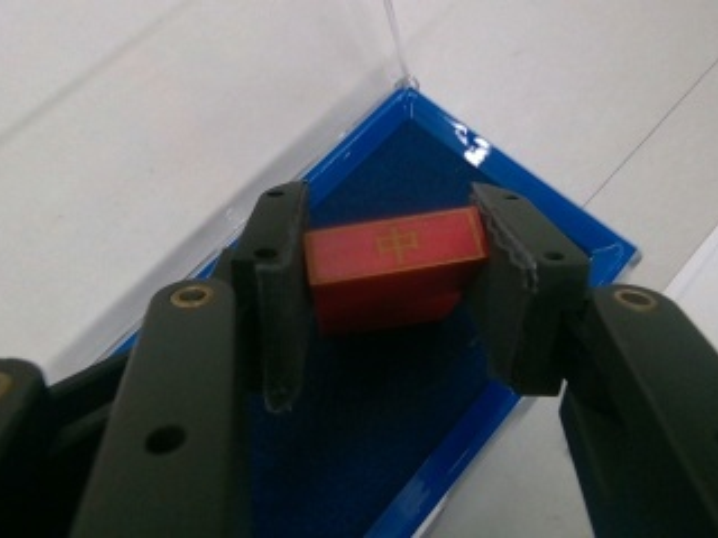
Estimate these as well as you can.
### Would pixel [440, 406] be farther from the viewpoint than pixel [584, 433]?
1. No
2. Yes
2.

### Would pixel [393, 187] be farther from the viewpoint than pixel [380, 75]?
1. No
2. Yes
1.

### Would pixel [160, 25] be farther from the viewpoint than pixel [124, 433]?
1. No
2. Yes
2.

### Quick check: how far is pixel [380, 75] from pixel [584, 433]?
1. 0.14 m
2. 0.29 m
1.

